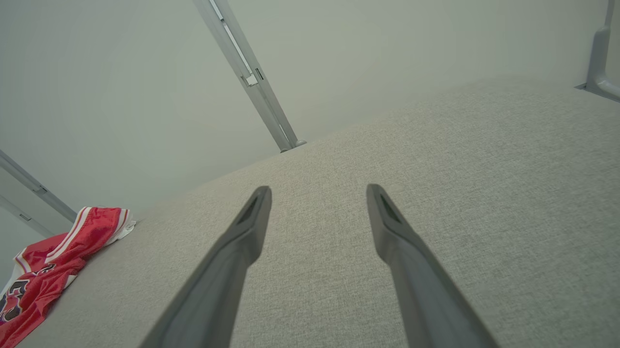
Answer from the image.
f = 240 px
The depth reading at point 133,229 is 0.50 m.
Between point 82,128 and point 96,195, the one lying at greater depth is point 96,195.
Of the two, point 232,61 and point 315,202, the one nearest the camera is point 315,202.
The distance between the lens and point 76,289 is 0.40 m.
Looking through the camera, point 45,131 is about 0.81 m away.
